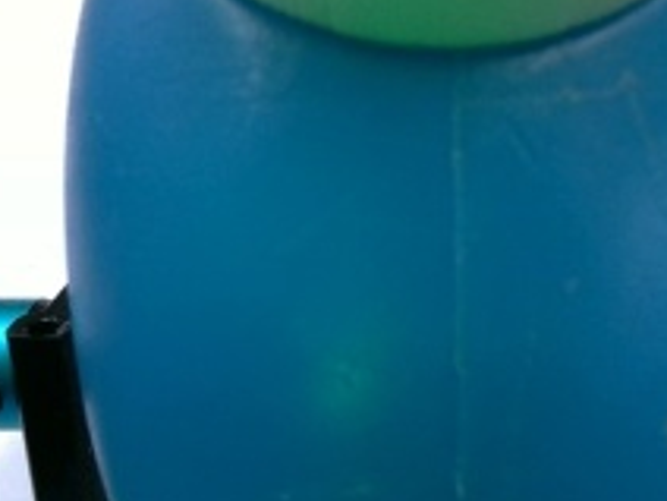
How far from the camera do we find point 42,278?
217 millimetres

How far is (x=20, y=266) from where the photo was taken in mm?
220

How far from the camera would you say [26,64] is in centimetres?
25.7

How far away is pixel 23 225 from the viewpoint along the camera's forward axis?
22.6 centimetres
